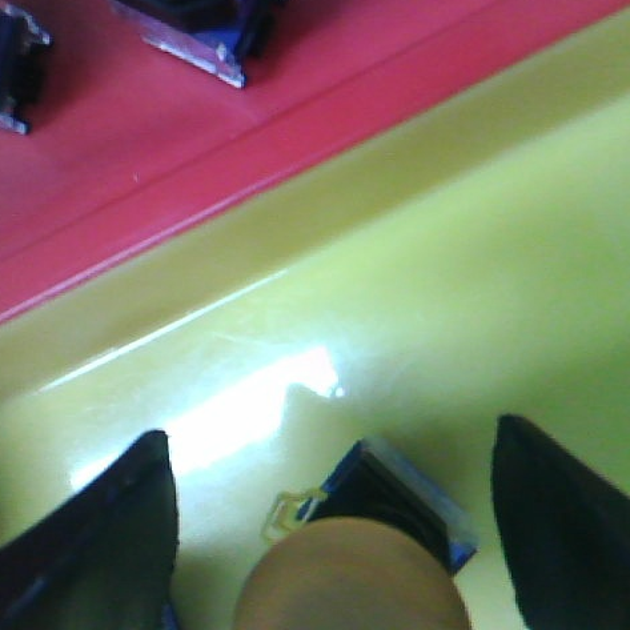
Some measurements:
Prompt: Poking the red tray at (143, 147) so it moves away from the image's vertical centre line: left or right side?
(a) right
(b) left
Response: a

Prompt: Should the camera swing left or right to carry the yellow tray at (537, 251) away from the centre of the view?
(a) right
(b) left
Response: b

